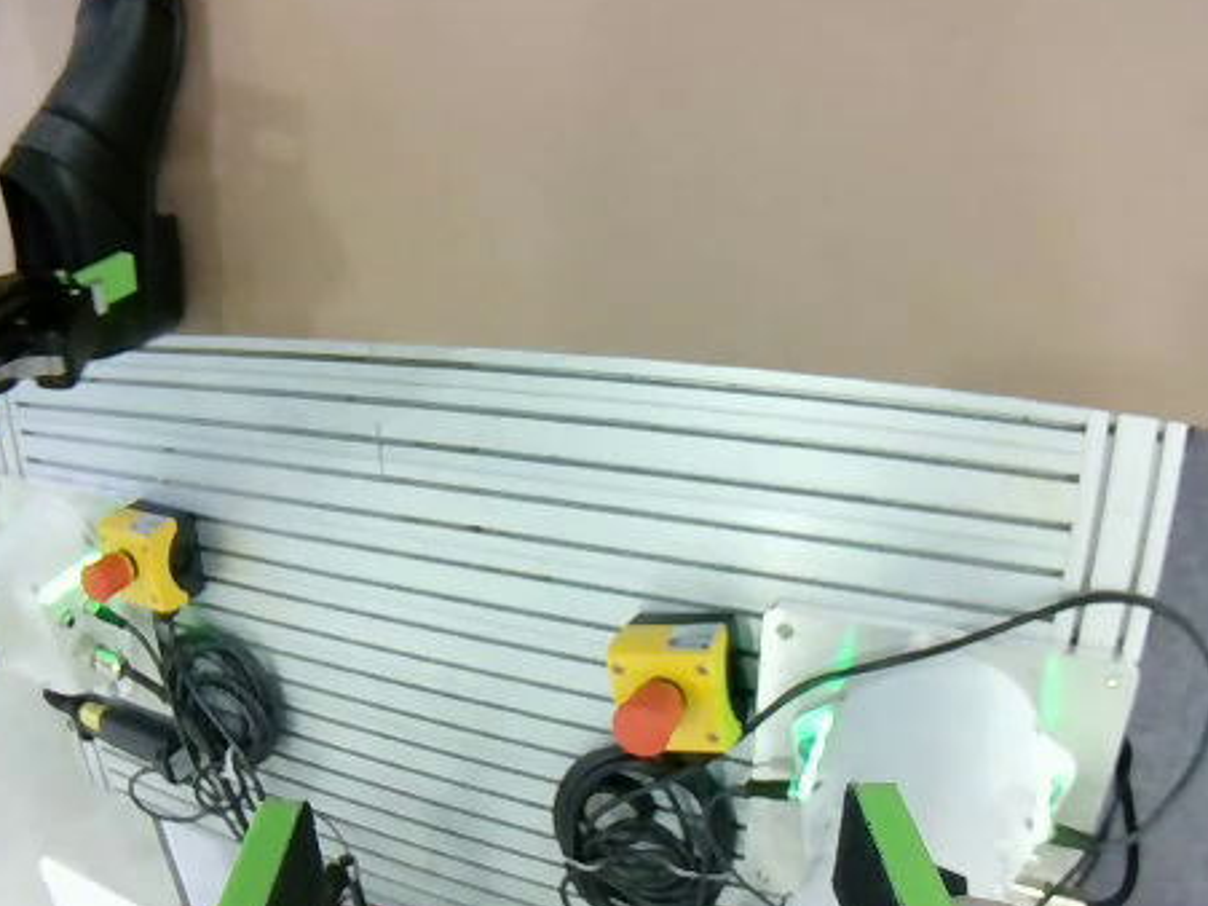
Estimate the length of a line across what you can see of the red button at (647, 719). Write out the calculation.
Physical size ≈ 5.0 cm
Opposite edges: (629, 752), (668, 682)
Size in pixels = sqrt((668 - 629)^2 + (752 - 682)^2) = 80 px
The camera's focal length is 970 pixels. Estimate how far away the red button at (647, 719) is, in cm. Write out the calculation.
Distance from the camera = focal length * physical size / size in pixels = 970 * 5.0 / 80 = 60.6 cm
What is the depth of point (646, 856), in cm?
70.8
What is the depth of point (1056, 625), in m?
0.53
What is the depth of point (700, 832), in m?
0.69
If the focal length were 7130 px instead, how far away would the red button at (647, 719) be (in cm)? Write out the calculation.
Distance from the camera = focal length * physical size / size in pixels = 7130 * 5.0 / 80 = 445.6 cm
